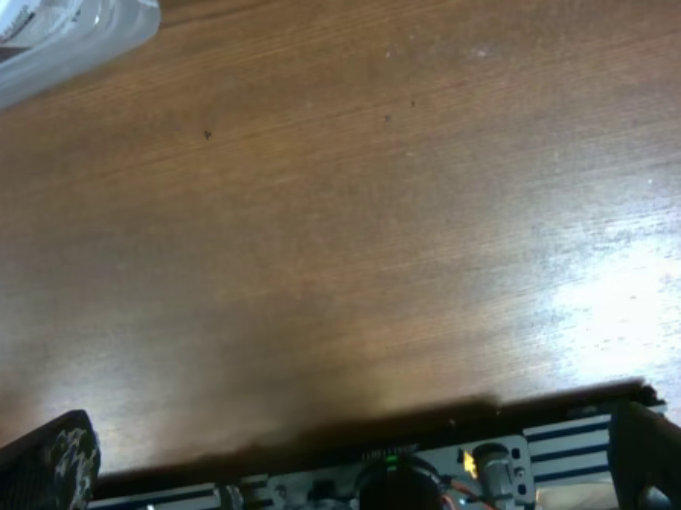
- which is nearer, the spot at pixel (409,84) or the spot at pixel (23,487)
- the spot at pixel (23,487)
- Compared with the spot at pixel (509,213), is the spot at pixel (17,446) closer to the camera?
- yes
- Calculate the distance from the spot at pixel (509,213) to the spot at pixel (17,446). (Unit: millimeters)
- 308 millimeters
